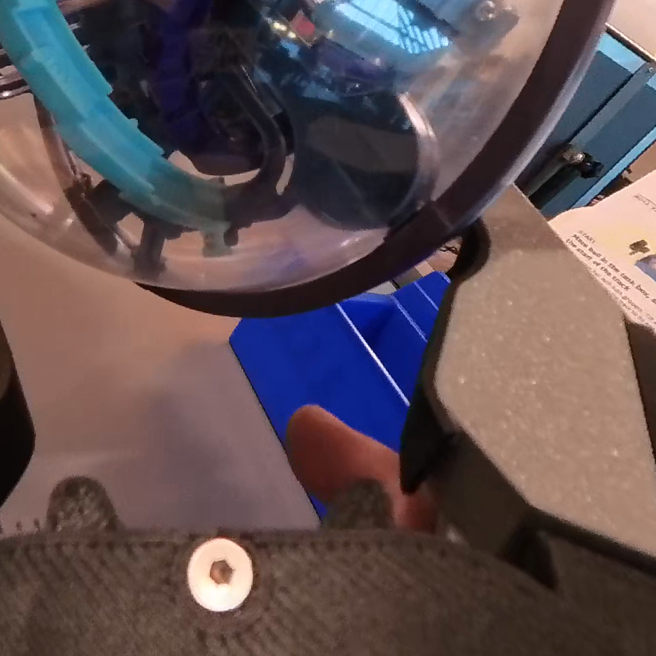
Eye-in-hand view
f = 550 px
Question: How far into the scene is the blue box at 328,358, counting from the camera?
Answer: I'd estimate 36.1cm.

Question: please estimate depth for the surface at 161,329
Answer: Roughly 38.2cm.

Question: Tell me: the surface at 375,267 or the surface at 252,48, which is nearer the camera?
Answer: The surface at 252,48 sits closer.

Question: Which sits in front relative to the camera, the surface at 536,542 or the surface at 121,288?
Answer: The surface at 536,542, I think.

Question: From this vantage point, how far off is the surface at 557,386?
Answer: The surface at 557,386 sits about 8.3cm away.

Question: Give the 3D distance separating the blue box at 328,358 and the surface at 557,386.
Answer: About 27.9cm.

